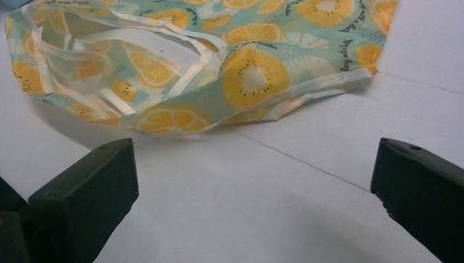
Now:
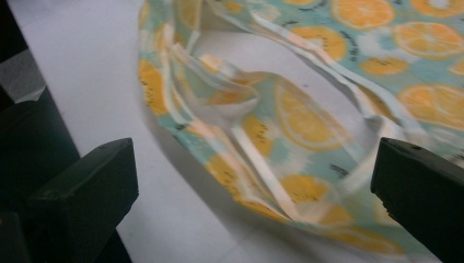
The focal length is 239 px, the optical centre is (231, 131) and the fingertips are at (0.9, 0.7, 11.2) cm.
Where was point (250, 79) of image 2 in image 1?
[99, 49]
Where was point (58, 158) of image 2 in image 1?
out of view
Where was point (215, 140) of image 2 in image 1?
[78, 95]
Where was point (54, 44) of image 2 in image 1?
out of view
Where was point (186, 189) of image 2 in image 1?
[72, 144]
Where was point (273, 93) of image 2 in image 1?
[127, 58]
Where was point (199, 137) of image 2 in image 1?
[63, 96]
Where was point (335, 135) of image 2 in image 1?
[172, 70]
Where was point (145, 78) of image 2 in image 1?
[19, 73]
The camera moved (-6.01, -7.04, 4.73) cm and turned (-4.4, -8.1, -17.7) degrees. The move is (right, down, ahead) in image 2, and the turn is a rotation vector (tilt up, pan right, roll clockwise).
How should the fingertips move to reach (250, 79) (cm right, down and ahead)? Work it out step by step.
In image 1: (99, 49)
Lens distortion: small
Corrected for the turn = (99, 49) rotated by (4.4, 8.1, 17.7) degrees = (168, 3)
Disparity in x = 168 - 250 = -82 px
Pixels from centre = 168 - 231 = -63 px
Depth = (focal length * move right - pixels from centre * move ahead) / disparity = (239 * (-6.01) - (-63) * 4.73) / (-82) = (-1436.39 - (-297.99)) / (-82) = -1138.4 / (-82) = 13.9 cm
Right of the camera = (x - centre x) * depth / focal length = (250 - 231) * 13.9 / 239 = 1.1 cm
Down from the camera = (y - centre y) * depth / focal length = (79 - 131) * 13.9 / 239 = -3.0 cm
From the fingertips = (right, down, depth) - fingertips = (1.1, -3.0, 13.9) - (0.9, 0.7, 11.2) = (0.2, -3.7, 2.7) cm
If I closed now, would that point be between the fingertips? no
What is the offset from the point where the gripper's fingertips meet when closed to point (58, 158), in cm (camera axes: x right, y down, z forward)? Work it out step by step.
In image 1: out of view, so can't triangulate
Estimated depth ≈ 20.0 cm
Right of the camera ≈ -14.7 cm
Down from the camera ≈ 2.3 cm
From the fingertips = (right, down, depth) - fingertips = (-14.7, 2.3, 20.0) - (0.9, 0.7, 11.2) = (-15.6, 1.6, 8.8) cm
If I closed now, would that point be between the fingertips? no
